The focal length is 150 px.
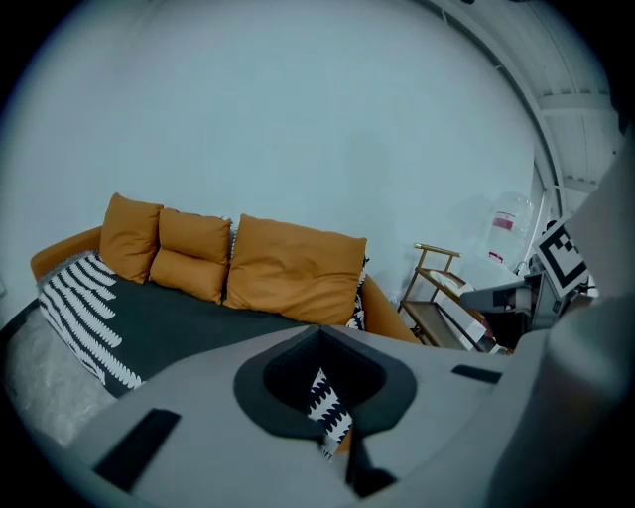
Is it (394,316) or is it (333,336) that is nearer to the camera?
(333,336)

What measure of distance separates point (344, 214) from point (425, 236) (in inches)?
19.58

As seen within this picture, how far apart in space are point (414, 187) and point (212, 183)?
94.7 centimetres

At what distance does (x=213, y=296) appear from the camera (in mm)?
492

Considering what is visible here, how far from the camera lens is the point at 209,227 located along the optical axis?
0.48 m

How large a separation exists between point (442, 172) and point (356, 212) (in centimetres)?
55.3

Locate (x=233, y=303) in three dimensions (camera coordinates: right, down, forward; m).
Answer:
(-0.313, 0.186, 0.504)

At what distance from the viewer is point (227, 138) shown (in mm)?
485

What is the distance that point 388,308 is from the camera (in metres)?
0.51

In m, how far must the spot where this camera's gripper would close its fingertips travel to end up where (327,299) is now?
0.43

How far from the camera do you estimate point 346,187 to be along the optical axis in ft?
2.02

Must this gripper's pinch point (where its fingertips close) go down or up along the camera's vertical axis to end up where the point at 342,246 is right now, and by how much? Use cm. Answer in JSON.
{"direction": "up", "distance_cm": 8.0}

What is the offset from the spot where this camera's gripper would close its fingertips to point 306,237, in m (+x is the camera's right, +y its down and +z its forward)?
(-0.049, -0.111, 0.425)

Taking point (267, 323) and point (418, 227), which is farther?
point (418, 227)

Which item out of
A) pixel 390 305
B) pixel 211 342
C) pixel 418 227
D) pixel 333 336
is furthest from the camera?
pixel 418 227

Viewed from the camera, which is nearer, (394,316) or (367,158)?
(394,316)

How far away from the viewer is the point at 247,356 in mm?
63

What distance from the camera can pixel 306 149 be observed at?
1.785ft

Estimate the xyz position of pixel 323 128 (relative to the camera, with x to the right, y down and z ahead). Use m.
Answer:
(0.027, -0.520, 0.515)

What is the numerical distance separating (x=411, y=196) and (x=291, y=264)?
66.0 cm

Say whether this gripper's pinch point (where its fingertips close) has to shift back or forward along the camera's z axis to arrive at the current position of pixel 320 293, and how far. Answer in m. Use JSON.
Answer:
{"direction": "forward", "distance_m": 0.416}

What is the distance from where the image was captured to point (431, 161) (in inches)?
23.13

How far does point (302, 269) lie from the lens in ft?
1.73

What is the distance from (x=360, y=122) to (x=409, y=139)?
25.4 centimetres

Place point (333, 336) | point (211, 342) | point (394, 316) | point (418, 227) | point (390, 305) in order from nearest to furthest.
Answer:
point (333, 336) → point (211, 342) → point (394, 316) → point (390, 305) → point (418, 227)

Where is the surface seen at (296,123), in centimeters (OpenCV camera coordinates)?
(-8.7, -53.5, 49.8)

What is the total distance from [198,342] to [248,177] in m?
0.63
